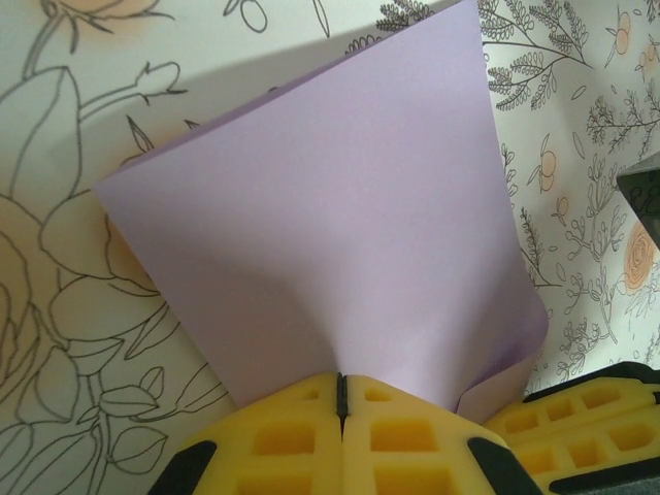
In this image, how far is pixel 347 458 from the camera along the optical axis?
0.060 metres

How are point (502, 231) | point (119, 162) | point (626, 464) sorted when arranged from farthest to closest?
point (502, 231) > point (626, 464) > point (119, 162)

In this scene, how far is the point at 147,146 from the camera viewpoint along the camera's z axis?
65 millimetres

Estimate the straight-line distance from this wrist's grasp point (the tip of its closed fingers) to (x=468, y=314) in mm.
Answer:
49

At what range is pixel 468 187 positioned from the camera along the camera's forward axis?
11.1 centimetres

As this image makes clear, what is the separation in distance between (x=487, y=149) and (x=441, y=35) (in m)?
0.034

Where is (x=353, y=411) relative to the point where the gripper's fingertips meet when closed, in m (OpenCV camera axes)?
(0.002, -0.005, -0.021)

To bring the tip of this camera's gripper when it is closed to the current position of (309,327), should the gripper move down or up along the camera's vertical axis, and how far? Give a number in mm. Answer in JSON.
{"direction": "up", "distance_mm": 17}

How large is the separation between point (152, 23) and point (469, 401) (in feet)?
0.423

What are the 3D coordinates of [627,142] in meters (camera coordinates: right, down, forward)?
(0.127, -0.045, 0.171)

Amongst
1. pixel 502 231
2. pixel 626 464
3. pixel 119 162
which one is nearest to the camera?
pixel 119 162

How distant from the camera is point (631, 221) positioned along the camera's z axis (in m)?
0.187

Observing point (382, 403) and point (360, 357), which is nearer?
point (382, 403)

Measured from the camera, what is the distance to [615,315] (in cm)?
19.3

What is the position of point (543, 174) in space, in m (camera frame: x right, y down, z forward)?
(0.071, -0.025, 0.136)

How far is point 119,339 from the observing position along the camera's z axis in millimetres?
66

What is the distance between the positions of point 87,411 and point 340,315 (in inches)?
2.00

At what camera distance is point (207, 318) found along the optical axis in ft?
0.241

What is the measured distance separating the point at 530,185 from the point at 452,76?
0.171 feet

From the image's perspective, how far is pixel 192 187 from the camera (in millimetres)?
67

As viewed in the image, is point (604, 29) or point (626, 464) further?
point (604, 29)

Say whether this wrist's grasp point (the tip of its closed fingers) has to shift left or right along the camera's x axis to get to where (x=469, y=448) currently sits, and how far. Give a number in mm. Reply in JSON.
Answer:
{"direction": "right", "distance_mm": 19}

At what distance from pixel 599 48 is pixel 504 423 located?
0.447 feet

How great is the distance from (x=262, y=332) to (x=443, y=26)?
0.272 ft

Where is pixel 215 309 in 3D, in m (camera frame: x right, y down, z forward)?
(-0.022, 0.011, 0.074)

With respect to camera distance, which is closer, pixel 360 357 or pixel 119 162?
pixel 119 162

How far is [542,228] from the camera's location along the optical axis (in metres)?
0.141
